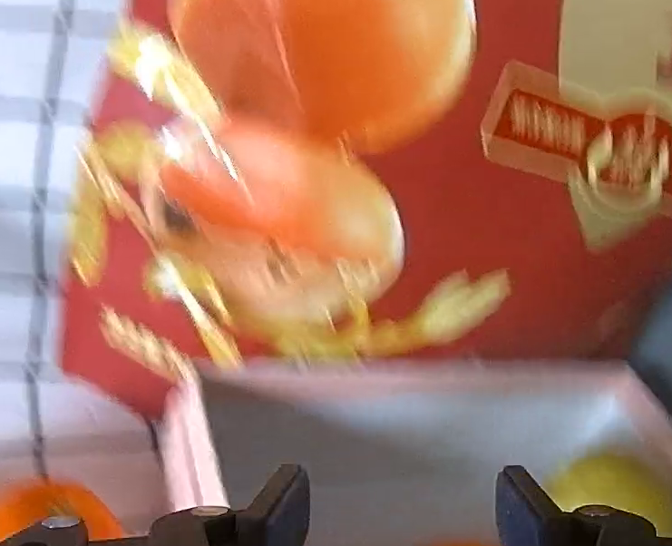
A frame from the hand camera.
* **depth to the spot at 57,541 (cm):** 8.5
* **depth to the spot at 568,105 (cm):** 20.8
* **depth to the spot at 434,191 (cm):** 21.5
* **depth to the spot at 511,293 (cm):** 24.2
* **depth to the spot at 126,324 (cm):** 25.1
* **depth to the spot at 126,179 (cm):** 22.3
